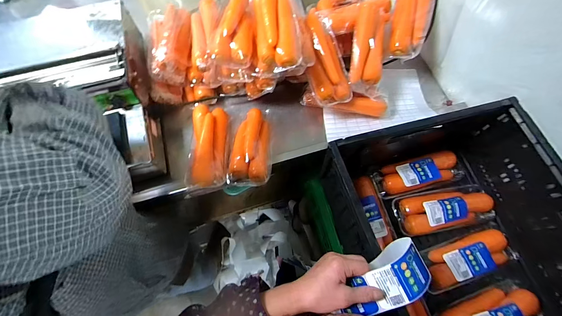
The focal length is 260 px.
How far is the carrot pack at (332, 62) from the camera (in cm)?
64.5
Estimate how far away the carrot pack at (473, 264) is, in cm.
61.3
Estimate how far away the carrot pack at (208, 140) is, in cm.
62.9
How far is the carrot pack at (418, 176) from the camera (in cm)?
69.8
